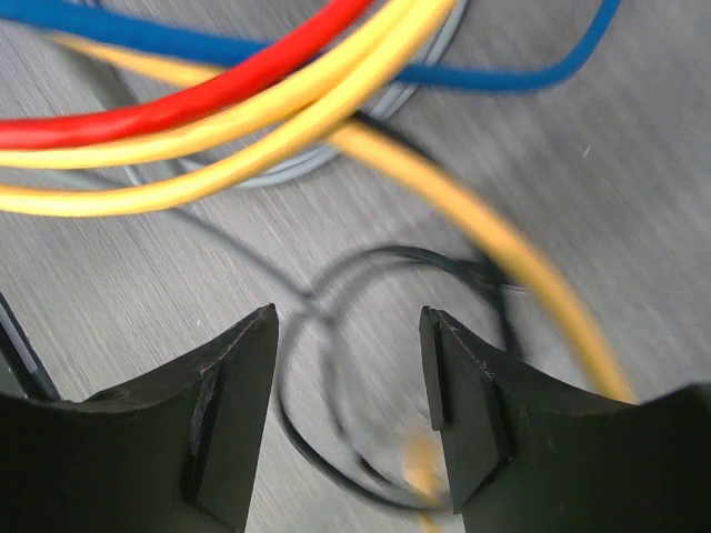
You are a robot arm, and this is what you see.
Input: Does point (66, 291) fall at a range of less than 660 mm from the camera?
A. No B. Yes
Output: B
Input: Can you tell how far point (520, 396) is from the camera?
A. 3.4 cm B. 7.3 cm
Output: B
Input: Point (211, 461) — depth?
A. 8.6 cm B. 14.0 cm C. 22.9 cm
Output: A
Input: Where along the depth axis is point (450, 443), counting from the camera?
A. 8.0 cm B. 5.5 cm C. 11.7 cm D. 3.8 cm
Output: C
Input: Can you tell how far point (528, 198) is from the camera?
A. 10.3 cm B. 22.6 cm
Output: B
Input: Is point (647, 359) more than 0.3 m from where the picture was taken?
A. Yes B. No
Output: B
